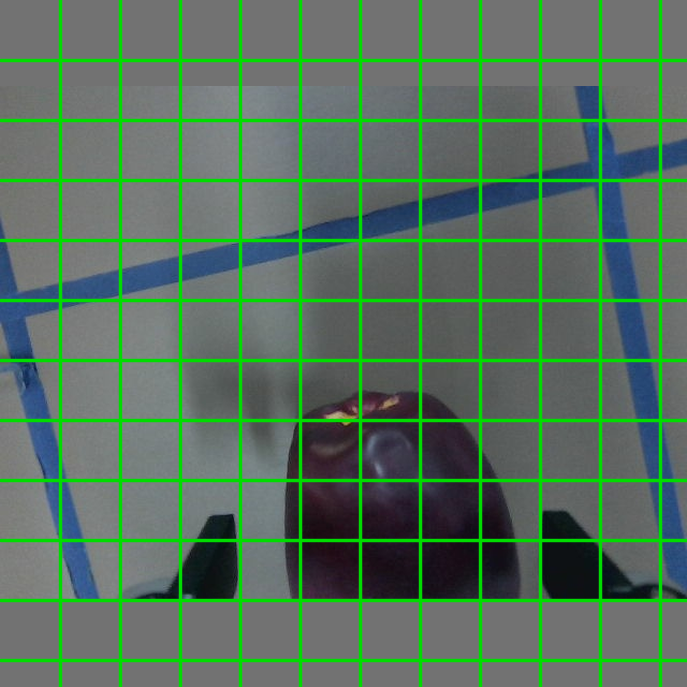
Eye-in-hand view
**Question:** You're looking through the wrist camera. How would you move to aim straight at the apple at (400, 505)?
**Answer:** 0.4 centimeters to the right and 0.9 centimeters up

